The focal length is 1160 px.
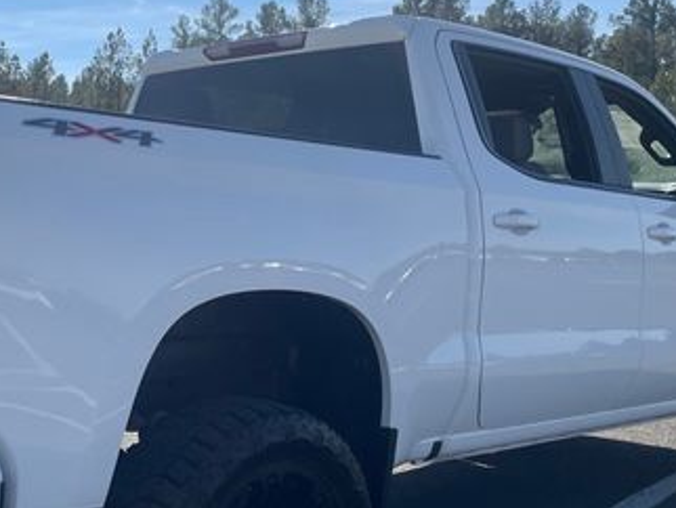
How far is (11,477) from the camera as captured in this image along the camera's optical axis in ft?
9.01

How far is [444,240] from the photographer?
3925mm

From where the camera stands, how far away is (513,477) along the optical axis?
6.44 m

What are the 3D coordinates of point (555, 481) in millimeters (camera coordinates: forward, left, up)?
(6400, -1146, -1209)

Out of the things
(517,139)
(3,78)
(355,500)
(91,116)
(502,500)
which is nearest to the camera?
(91,116)

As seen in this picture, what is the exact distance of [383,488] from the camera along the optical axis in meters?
3.89

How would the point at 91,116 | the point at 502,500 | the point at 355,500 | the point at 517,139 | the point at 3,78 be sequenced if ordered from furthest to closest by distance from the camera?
the point at 3,78 → the point at 502,500 → the point at 517,139 → the point at 355,500 → the point at 91,116

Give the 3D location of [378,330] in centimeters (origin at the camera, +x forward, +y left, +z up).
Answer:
(369, -13, -24)

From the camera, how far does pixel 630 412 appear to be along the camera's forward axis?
5082mm

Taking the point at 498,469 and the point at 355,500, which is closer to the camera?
the point at 355,500

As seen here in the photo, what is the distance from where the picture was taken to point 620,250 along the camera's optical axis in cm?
480

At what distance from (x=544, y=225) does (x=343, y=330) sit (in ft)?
3.31

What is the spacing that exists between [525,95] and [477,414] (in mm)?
1456

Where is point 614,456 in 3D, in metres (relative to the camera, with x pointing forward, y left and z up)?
(7.11, -1.61, -1.19)

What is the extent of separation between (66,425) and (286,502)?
0.82 metres

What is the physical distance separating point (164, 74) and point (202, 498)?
2710 millimetres

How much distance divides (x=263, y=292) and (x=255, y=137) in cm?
46

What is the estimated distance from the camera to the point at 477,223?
408 cm

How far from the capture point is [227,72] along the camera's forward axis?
4978 mm

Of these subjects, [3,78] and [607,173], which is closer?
[607,173]

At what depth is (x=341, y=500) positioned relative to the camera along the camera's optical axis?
350 centimetres

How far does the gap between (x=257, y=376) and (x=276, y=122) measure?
123cm
